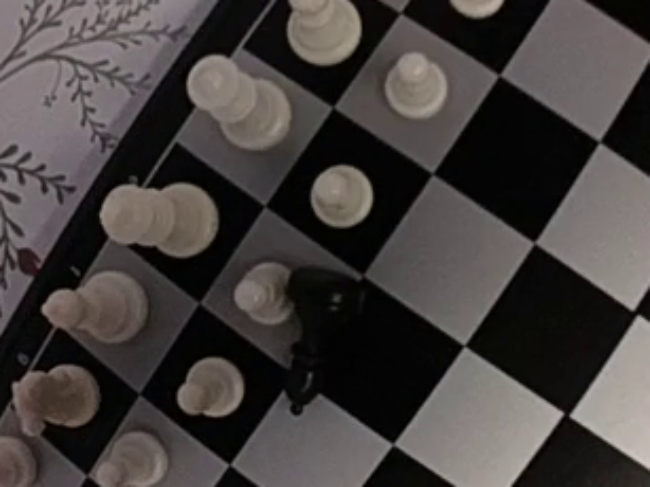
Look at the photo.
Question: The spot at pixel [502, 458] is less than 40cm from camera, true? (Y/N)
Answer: Y

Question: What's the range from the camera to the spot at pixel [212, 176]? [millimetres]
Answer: Roughly 192mm from the viewpoint.

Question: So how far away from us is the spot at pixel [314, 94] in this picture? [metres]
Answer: Somewhere near 0.188m.

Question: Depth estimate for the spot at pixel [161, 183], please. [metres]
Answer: The camera is 0.195m from the spot at pixel [161, 183].

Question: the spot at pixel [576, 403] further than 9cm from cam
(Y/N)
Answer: Y

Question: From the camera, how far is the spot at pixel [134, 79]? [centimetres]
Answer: Approximately 21.7cm.

